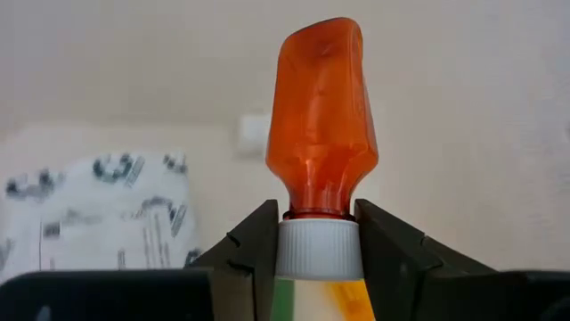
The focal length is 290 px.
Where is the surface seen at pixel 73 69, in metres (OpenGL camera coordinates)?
(-0.204, 0.088, -0.273)

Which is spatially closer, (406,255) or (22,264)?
(406,255)

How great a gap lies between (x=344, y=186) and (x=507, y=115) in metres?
0.40

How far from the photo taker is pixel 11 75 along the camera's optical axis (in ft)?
0.84

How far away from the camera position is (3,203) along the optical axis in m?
0.18

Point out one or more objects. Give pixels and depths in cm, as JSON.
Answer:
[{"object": "white cap", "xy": [318, 248], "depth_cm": 8.4}, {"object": "red tube", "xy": [322, 116], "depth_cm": 9.7}]

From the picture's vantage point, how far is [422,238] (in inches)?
2.78

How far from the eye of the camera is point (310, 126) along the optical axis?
97mm

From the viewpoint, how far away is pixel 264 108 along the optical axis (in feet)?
0.99

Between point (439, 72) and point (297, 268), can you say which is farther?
point (439, 72)

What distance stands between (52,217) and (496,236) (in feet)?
1.28

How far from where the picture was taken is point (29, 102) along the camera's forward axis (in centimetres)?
25.1

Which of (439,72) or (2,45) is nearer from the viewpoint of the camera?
(2,45)

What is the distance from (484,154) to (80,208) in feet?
1.32

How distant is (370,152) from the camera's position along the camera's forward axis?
95 mm

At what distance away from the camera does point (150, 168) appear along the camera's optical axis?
0.21 metres

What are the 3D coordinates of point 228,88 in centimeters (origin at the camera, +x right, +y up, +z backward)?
(-6.1, 7.6, -30.3)

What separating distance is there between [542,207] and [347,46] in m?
0.36
